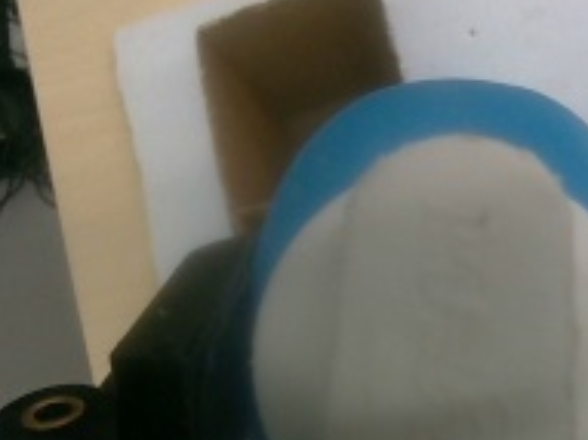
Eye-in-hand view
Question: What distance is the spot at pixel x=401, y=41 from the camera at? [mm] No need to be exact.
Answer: That's 495mm.

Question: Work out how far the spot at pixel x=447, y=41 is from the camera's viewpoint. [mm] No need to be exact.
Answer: I'd say 485mm.

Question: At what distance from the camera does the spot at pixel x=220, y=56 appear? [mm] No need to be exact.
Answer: Estimated at 385mm.

